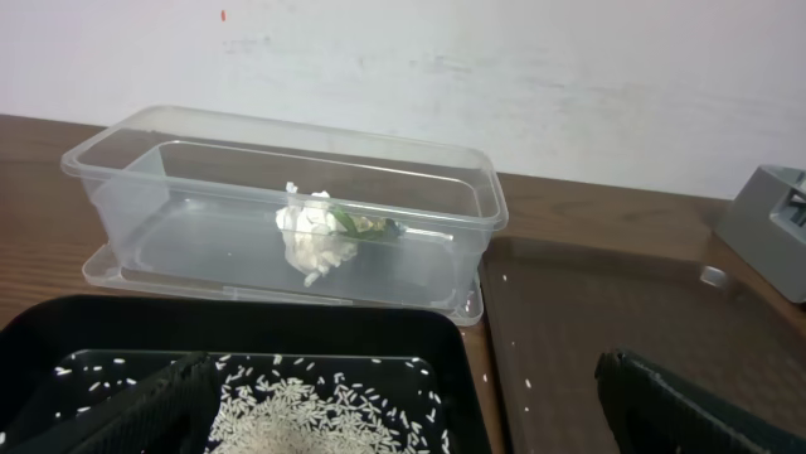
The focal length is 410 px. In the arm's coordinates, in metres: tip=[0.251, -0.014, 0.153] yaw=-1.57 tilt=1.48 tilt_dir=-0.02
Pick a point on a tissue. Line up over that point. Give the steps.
Tissue: pixel (312, 240)
Spot straight below the gripper: below the picture
Gap right in the picture ≈ -0.054 m
Gap up in the picture ≈ 0.195 m
Picture right, in the arm's axes = (cos(yaw), sin(yaw)) = (cos(-1.57), sin(-1.57)) = (0.001, -1.000)
Picture up, in the arm's axes = (-sin(yaw), cos(yaw)) = (1.000, 0.001)
Move = gap right × picture right + gap up × picture up = -0.054 × (0.001, -1.000) + 0.195 × (1.000, 0.001) = (0.195, 0.054) m
Goal = tip + move = (0.251, -0.014) + (0.195, 0.054) = (0.446, 0.040) m
Length of the move = √(0.195² + 0.054²) = 0.202 m
Lined up before the move (within 0.02 m)? 0.202 ≥ 0.02, so no
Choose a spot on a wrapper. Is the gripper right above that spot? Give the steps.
Wrapper: pixel (365, 226)
Spot straight below the gripper: below the picture
Gap right in the picture ≈ -0.016 m
Gap up in the picture ≈ 0.193 m
Picture right, in the arm's axes = (cos(yaw), sin(yaw)) = (cos(-1.57), sin(-1.57)) = (0.001, -1.000)
Picture up, in the arm's axes = (-sin(yaw), cos(yaw)) = (1.000, 0.001)
Move = gap right × picture right + gap up × picture up = -0.016 × (0.001, -1.000) + 0.193 × (1.000, 0.001) = (0.193, 0.016) m
Goal = tip + move = (0.251, -0.014) + (0.193, 0.016) = (0.444, 0.002) m
Length of the move = √(0.193² + 0.016²) = 0.194 m
Lined up (within 0.02 m)? 0.194 ≥ 0.02, so no
